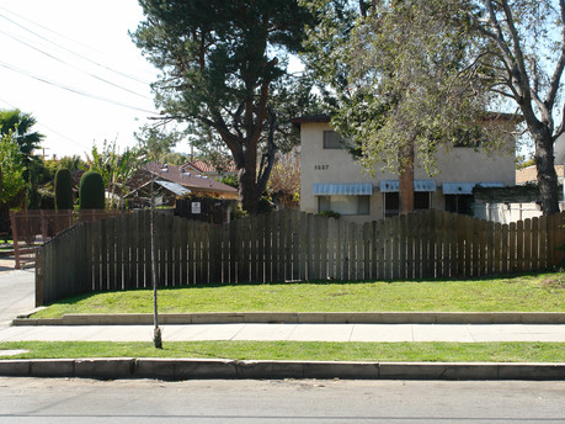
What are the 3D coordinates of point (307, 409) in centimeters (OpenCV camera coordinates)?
(25, 202, 684)

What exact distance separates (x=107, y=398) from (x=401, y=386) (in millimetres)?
3339

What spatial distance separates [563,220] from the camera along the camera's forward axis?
14.7 meters

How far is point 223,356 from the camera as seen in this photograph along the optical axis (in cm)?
878

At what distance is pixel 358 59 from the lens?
56.9ft

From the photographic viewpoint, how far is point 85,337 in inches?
416

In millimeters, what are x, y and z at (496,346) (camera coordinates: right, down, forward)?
(2884, 1815, 8987)

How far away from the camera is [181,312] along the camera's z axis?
1182 cm

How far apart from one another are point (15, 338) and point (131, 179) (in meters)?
33.6

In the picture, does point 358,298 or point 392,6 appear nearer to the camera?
point 358,298

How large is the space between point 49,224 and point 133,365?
60.0 ft

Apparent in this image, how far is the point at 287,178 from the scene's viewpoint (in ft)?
187

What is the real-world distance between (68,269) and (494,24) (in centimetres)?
1095

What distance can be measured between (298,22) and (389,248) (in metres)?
16.6

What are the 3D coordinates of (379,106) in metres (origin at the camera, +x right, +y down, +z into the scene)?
(2.84, -3.08, 19.54)

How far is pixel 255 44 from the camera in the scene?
1164 inches

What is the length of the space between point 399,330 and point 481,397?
3.29 m

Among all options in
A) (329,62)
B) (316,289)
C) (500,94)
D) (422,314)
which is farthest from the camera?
(329,62)

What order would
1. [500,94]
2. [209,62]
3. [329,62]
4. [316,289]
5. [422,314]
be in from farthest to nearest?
1. [209,62]
2. [329,62]
3. [500,94]
4. [316,289]
5. [422,314]

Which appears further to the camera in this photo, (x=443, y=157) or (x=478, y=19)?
(x=443, y=157)

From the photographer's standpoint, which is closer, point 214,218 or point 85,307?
point 85,307

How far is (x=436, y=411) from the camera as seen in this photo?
21.9 ft

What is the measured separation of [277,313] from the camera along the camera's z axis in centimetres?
1132
